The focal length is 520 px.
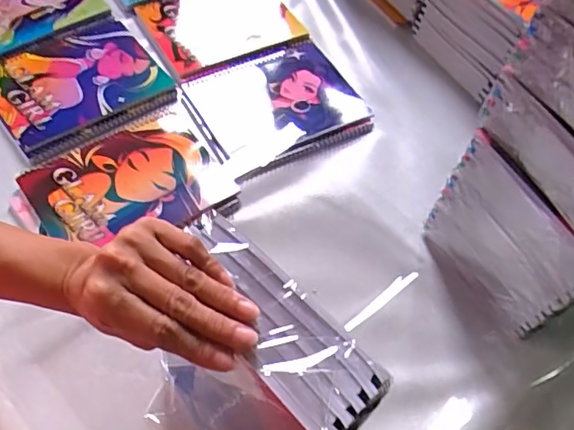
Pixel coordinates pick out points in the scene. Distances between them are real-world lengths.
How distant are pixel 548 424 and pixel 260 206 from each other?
0.353 m

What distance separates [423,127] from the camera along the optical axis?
656 millimetres

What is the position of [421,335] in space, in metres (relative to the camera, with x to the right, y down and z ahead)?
(0.137, 0.124, 0.525)

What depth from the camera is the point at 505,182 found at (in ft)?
1.460

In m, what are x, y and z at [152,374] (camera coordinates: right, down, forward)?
(-0.126, 0.149, 0.472)

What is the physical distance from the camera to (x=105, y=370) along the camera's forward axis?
472 millimetres

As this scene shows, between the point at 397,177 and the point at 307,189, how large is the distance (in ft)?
0.376

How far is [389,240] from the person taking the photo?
57.5 cm

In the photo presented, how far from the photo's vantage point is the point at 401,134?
664 mm

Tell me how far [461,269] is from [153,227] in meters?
0.363

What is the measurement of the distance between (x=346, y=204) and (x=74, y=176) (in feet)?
0.987

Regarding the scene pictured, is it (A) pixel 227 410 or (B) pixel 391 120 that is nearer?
(A) pixel 227 410

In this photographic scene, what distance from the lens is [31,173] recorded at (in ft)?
1.849

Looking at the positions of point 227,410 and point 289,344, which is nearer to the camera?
point 289,344

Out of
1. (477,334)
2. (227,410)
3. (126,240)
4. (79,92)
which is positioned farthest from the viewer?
(79,92)

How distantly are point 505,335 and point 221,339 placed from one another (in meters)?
0.353

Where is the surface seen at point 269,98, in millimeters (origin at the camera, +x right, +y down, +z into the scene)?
(-22, -140, 649)

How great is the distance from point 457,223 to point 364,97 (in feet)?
0.781

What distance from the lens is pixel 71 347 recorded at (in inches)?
18.93

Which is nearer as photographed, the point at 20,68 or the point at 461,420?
the point at 461,420

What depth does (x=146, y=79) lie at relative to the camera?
0.657 meters

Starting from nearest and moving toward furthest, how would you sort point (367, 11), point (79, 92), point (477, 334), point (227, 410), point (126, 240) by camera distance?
point (126, 240), point (227, 410), point (477, 334), point (79, 92), point (367, 11)

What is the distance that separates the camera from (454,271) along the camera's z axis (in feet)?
1.840
